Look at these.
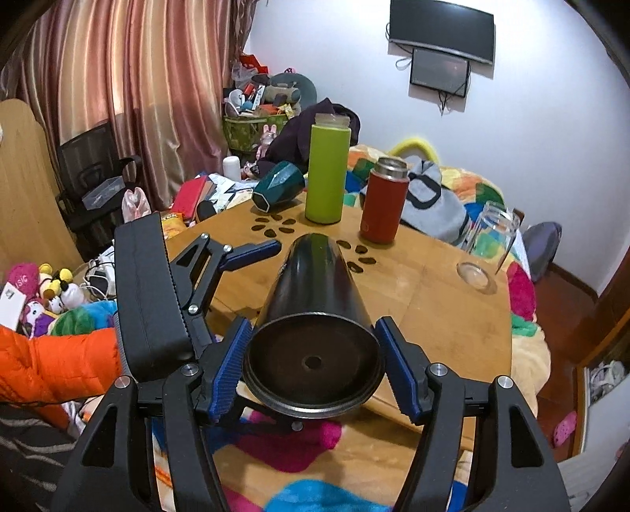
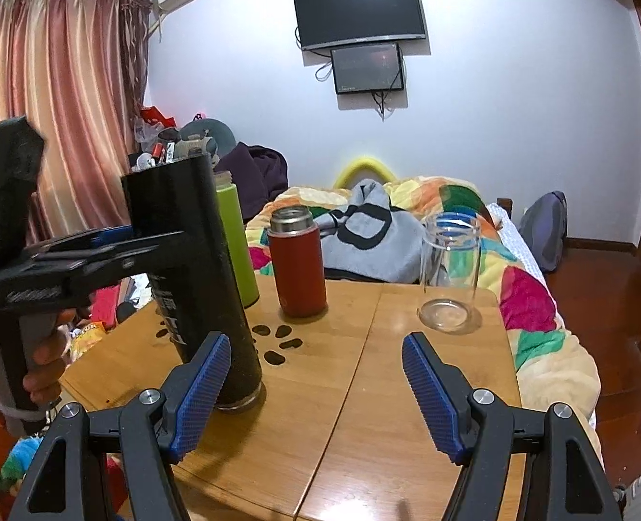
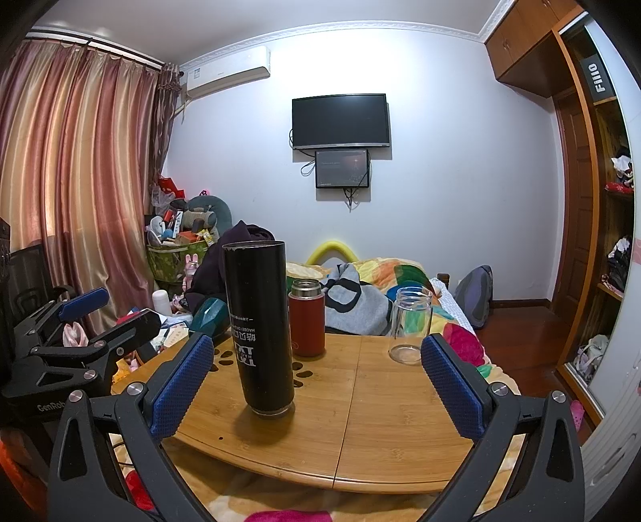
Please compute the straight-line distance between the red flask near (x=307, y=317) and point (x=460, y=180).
I get 178.0 cm.

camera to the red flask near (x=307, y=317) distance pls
38.9 cm or so.

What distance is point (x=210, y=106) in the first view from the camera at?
It's 153.2 cm away.

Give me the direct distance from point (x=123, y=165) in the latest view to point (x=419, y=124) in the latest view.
It comes to 233.6 cm.

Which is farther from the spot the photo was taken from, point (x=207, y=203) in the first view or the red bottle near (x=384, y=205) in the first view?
Point (x=207, y=203) in the first view lies farther out.

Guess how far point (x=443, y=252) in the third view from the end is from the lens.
Depth: 36.5 cm.

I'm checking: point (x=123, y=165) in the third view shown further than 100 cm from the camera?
yes

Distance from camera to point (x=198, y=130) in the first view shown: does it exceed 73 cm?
yes

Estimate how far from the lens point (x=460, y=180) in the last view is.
I'd estimate 156.7 cm.

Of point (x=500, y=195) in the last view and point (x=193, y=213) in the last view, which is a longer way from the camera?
Point (x=193, y=213) in the last view is the more distant one.

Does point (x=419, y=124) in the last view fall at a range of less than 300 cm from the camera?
yes

